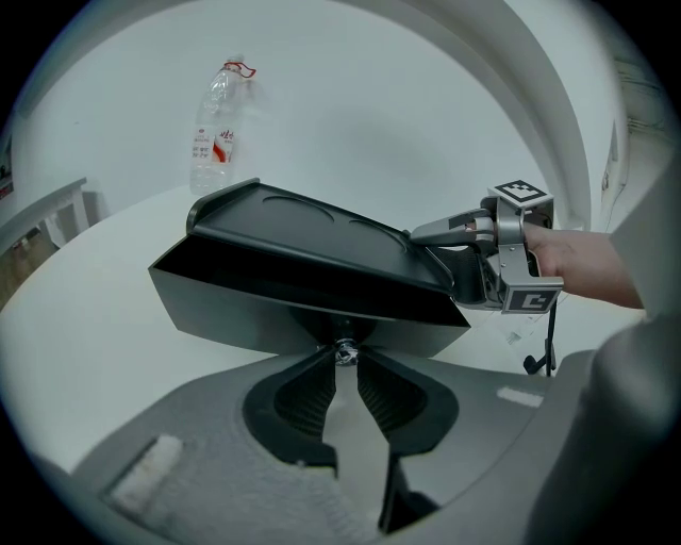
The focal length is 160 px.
Along the camera's viewing axis, how much farther is point x=374, y=181 than point x=344, y=265? Roughly is fine. Reply in plain English.
From the camera, point x=374, y=181 is more distant than point x=344, y=265 by 253 millimetres.
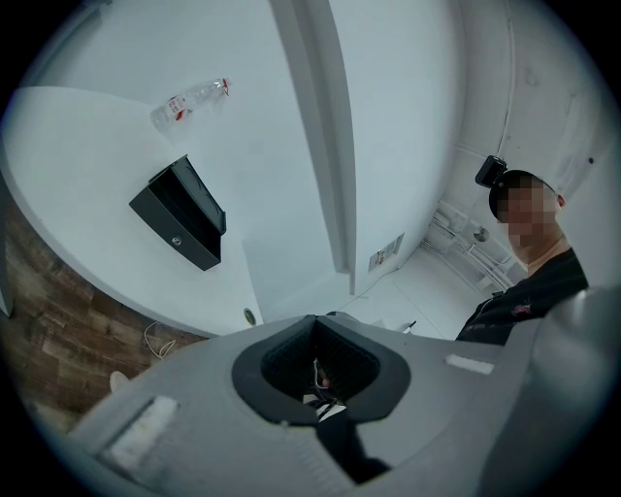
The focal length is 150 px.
Along the camera's viewing axis, how much farther is point x=290, y=237 than point x=205, y=300? Roughly is fine. Reply in plain English.
From the camera, point x=290, y=237 is more distant than point x=205, y=300 by 686 millimetres.
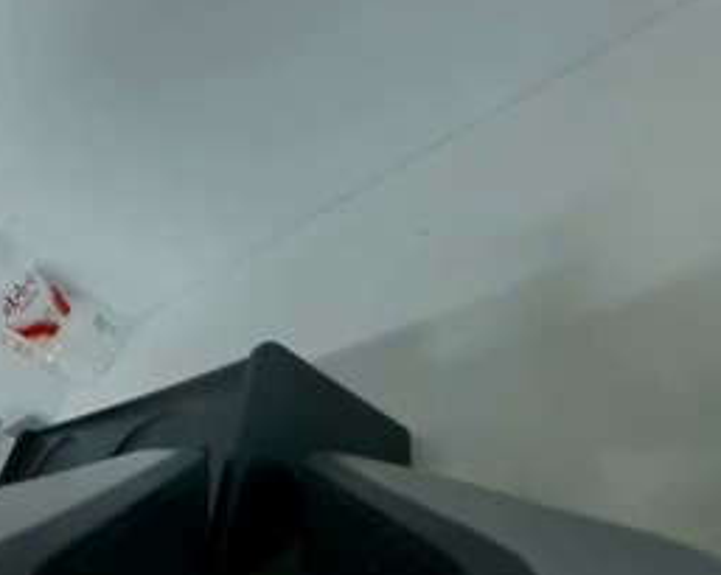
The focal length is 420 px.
Along the camera's viewing axis, how much farther is point x=71, y=155 than point x=612, y=394? Roughly is fine. Reply in plain English.
From the camera, point x=71, y=155 is more distant than point x=612, y=394 by 141 millimetres.
